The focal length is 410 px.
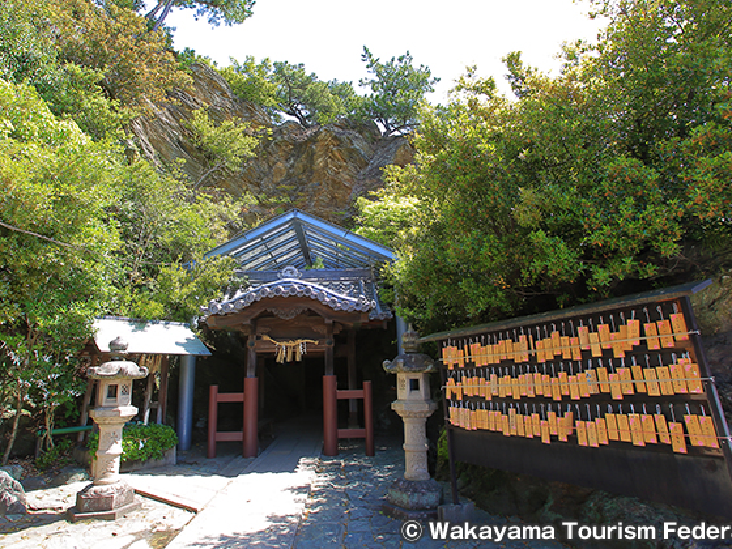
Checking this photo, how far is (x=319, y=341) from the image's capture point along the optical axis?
412 inches

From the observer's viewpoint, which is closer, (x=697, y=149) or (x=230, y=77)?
(x=697, y=149)

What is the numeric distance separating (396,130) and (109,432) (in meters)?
29.1

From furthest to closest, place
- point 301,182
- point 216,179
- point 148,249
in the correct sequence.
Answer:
point 301,182
point 216,179
point 148,249

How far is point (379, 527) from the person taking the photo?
5.45 meters

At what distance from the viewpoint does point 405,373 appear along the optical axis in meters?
6.23

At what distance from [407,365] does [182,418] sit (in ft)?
24.5

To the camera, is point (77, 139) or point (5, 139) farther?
point (77, 139)

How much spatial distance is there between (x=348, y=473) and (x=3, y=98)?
33.8ft

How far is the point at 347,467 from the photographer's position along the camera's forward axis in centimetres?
880

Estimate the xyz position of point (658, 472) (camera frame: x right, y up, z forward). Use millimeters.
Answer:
(2600, -1770, 3854)

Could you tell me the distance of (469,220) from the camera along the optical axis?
5.92m

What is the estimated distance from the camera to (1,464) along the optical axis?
7.40m

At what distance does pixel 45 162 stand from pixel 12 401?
5.02 metres

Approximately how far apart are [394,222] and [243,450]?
897 cm

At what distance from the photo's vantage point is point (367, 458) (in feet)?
31.6

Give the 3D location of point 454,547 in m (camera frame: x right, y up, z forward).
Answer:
(1.01, -3.17, 4.86)

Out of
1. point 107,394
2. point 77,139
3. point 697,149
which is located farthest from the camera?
point 77,139

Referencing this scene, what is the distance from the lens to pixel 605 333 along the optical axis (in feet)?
14.2

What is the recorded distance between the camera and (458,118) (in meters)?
6.72

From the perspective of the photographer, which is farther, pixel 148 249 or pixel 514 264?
pixel 148 249

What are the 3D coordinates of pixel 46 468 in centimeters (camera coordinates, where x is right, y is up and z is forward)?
(-647, -392, 789)

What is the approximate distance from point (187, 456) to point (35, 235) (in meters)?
6.08
